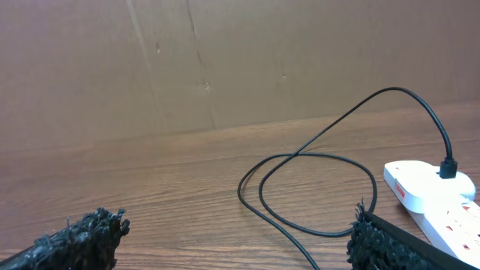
Along the tool axis, the connector sits beyond the tool tip by 156 mm.
The lateral move that lines the hand up with the connector is 230 mm to the right.
